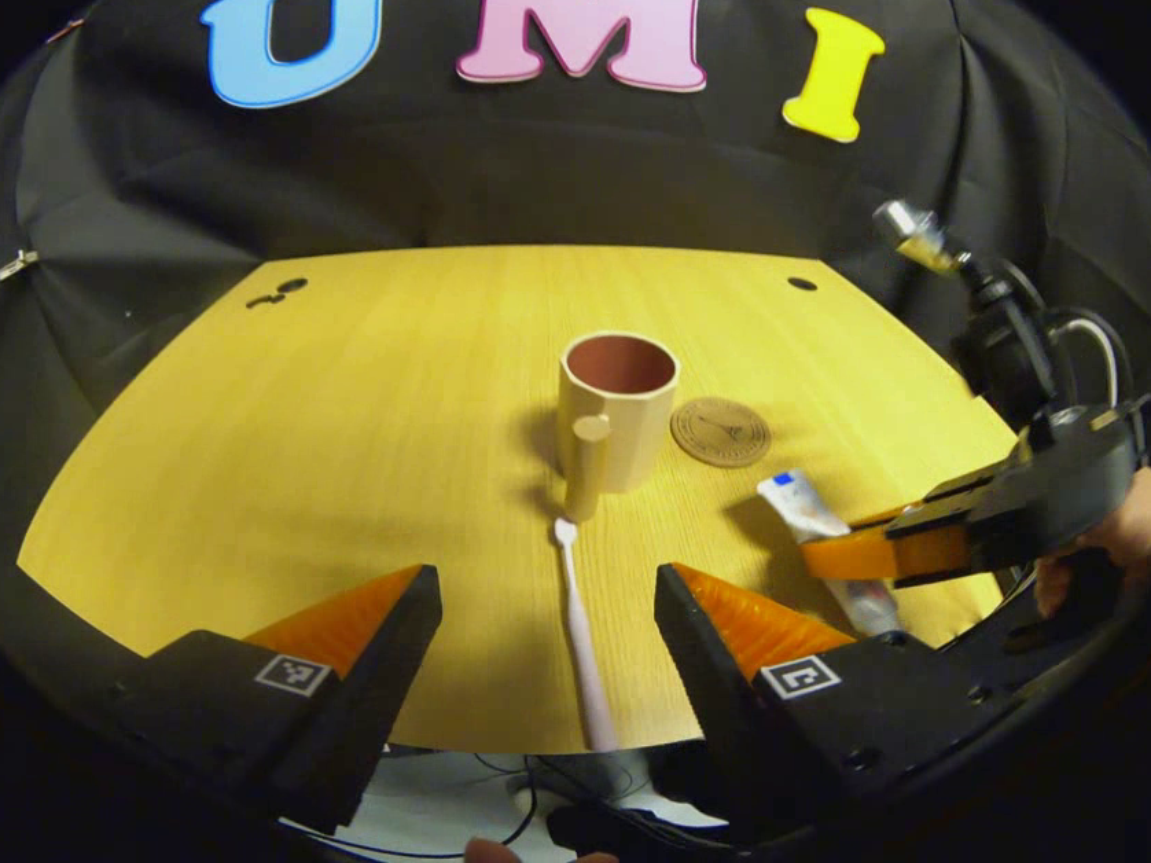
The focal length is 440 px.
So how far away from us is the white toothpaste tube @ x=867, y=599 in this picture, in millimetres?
The depth is 179 millimetres.
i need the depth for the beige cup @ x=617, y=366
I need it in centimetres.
30.9 centimetres from the camera.
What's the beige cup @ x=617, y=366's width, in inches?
2.8 inches or so.
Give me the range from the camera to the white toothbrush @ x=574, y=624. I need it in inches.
Around 8.3 inches.
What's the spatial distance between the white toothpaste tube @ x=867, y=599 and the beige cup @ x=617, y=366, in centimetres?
24.9 centimetres
